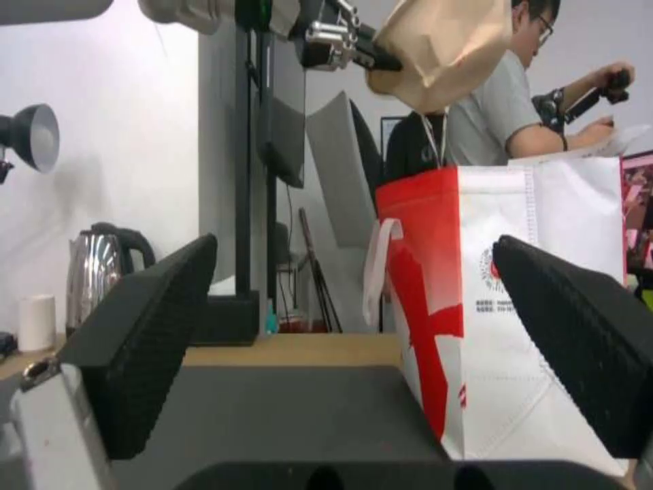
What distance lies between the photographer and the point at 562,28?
2773mm

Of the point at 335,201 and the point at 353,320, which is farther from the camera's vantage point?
the point at 353,320

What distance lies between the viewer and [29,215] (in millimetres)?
956

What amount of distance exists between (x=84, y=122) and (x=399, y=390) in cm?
103.4

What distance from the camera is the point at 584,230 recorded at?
0.414 m

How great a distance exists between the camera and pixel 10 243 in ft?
3.132

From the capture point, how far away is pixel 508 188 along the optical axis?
419 mm

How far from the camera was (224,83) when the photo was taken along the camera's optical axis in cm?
115.0

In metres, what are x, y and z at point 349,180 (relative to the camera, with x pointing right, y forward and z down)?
(0.110, 1.885, -0.290)

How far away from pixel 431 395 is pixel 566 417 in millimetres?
154

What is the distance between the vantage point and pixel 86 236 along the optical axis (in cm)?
84.5

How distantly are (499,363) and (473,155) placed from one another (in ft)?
2.667

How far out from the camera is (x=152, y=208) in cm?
96.5

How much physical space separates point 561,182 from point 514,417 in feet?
0.750

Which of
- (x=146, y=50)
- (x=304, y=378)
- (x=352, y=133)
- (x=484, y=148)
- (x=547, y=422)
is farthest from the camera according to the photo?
(x=352, y=133)

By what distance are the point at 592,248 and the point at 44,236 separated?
1295 millimetres

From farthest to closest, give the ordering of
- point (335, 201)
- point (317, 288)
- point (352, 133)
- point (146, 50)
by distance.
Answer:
point (317, 288), point (335, 201), point (352, 133), point (146, 50)

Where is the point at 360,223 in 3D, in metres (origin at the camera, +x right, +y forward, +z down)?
(0.173, 1.942, -0.110)

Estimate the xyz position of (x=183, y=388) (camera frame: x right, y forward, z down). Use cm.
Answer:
(-27.4, 61.1, 19.5)

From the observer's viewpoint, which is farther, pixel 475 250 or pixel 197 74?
pixel 197 74

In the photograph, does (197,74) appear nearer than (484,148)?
Yes

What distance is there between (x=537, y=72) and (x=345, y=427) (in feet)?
10.410

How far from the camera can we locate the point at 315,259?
2.775 metres
